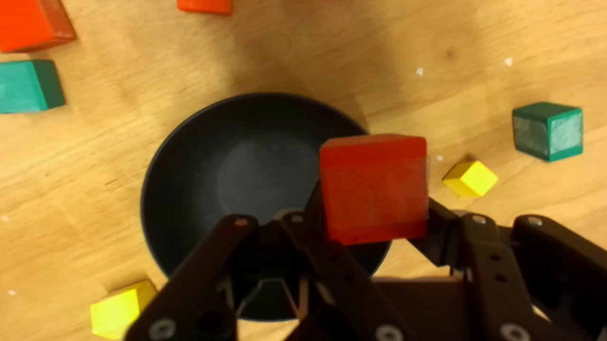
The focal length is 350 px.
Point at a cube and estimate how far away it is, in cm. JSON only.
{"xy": [36, 29], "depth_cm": 21.7}
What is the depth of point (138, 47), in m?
0.250
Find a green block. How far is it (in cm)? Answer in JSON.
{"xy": [547, 122], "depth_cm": 25.6}
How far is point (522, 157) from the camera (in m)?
0.307
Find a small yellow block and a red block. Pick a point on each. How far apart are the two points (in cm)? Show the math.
Small yellow block: pixel (471, 179), depth ≈ 28.7 cm
Red block: pixel (373, 175), depth ≈ 12.4 cm
Difference in the image plane ≈ 11.2 cm
Depth difference = 28.7 - 12.4 = 16.3 cm
Straight-line distance = sqrt(difference in the image plane^2 + depth difference^2) = sqrt(11.2^2 + 16.3^2) = 19.8 cm
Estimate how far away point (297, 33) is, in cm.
25.6
